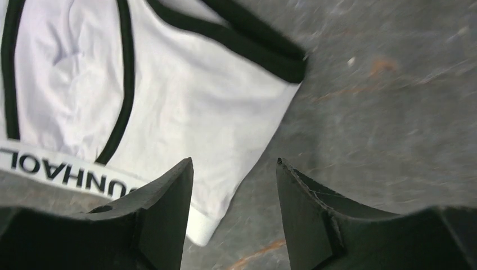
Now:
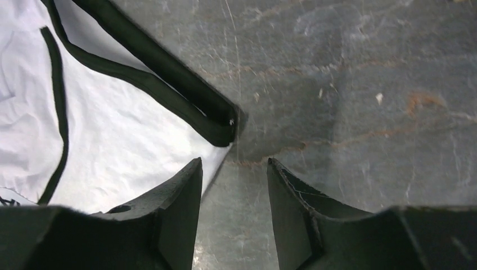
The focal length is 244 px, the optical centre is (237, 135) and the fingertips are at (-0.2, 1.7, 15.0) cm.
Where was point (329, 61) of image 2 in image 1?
[313, 30]
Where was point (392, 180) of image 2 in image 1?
[358, 131]
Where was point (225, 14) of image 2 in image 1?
out of view
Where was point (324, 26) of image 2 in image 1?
[311, 2]
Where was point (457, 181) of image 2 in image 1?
[407, 132]
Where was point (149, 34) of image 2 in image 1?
out of view
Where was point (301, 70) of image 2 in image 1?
[292, 36]
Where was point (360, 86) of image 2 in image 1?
[337, 51]
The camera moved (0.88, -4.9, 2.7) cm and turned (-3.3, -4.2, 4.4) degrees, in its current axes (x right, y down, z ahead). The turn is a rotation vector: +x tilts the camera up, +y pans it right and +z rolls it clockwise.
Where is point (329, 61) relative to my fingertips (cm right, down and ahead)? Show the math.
Same point in image 1: (313, 30)
Lens distortion: small
Corrected for the turn = (313, 30) rotated by (3.3, 4.2, -4.4) degrees = (326, 3)
Parallax in y = 3 − 61 = -58 px
Pixels from centre = 3 − 135 = -132 px
Depth = (focal length × move down − pixels from centre × move ahead) / parallax = (244 × (-4.9) − (-132) × 2.7) / (-58) = (-1195.6 − (-356.4)) / (-58) = -839.2 / (-58) = 14.5 cm
Right of the camera = (x − centre x) × depth / focal length = (329 − 237) × 14.5 / 244 = 5.5 cm
Down from the camera = (y − centre y) × depth / focal length = (61 − 135) × 14.5 / 244 = -4.4 cm
Offset = (right, down, depth) − fingertips = (5.5, -4.4, 14.5) − (-0.2, 1.7, 15.0) = (5.7, -6.1, -0.5) cm
Would closing now pinch that exact spot? no
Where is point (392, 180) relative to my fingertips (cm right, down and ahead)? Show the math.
Same point in image 1: (358, 131)
Lens distortion: small
Corrected for the turn = (358, 131) rotated by (3.3, 4.2, -4.4) degrees = (380, 106)
Parallax in y = 106 − 180 = -74 px
Pixels from centre = 106 − 135 = -29 px
Depth = (focal length × move down − pixels from centre × move ahead) / parallax = (244 × (-4.9) − (-29) × 2.7) / (-74) = (-1195.6 − (-78.3)) / (-74) = -1117.3 / (-74) = 15.1 cm
Right of the camera = (x − centre x) × depth / focal length = (392 − 237) × 15.1 / 244 = 9.6 cm
Down from the camera = (y − centre y) × depth / focal length = (180 − 135) × 15.1 / 244 = 2.8 cm
Offset = (right, down, depth) − fingertips = (9.6, 2.8, 15.1) − (-0.2, 1.7, 15.0) = (9.8, 1.1, 0.1) cm
Would closing now pinch that exact spot? no
